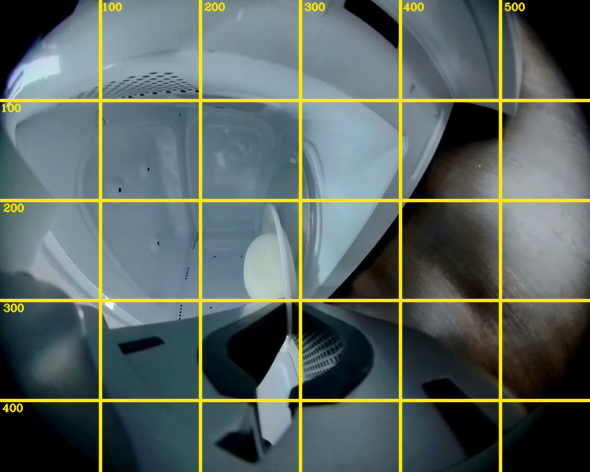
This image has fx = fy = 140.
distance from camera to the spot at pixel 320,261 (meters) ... 0.11
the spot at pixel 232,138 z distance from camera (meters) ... 0.23
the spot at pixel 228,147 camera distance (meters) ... 0.24
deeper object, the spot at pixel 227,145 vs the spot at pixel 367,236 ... spot at pixel 227,145
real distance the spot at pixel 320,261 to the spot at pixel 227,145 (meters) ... 0.28
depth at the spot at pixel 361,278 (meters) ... 0.13
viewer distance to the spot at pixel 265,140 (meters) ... 0.25
